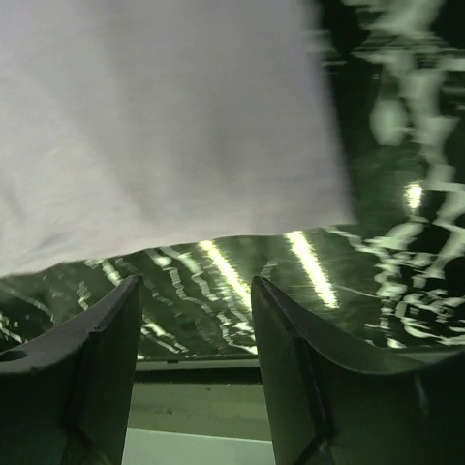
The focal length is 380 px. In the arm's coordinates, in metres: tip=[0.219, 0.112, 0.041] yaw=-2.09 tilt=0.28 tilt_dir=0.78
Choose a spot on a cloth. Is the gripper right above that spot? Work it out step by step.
Cloth: pixel (66, 130)
Where the gripper would land: (217, 225)
Gap right in the picture: about -0.060 m
Gap up in the picture: about 0.043 m
Picture right, in the arm's axes = (cos(yaw), sin(yaw)) = (cos(-2.09), sin(-2.09)) = (-0.496, -0.868)
Picture up, in the arm's axes = (-sin(yaw), cos(yaw)) = (0.868, -0.496)
Move = gap right * picture right + gap up * picture up = -0.060 * (-0.496, -0.868) + 0.043 * (0.868, -0.496) = (0.067, 0.031) m
Target = tip + move = (0.219, 0.112) + (0.067, 0.031) = (0.286, 0.143) m
Length of the move = sqrt(0.067^2 + 0.031^2) = 0.074 m
Lined up (within 0.02 m)? 0.074 >= 0.02, so no
